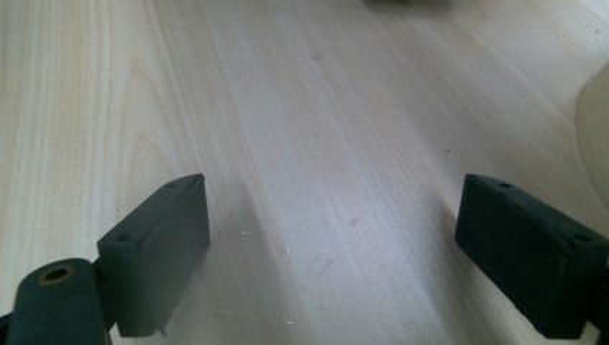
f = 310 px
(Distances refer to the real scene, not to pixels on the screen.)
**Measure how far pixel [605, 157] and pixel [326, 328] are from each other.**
0.115m

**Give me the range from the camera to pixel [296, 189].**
It's 0.111m away.

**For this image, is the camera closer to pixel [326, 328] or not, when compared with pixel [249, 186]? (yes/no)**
yes

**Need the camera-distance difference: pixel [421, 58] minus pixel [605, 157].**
It's 0.031m farther away.

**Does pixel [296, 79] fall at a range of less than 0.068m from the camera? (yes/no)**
no

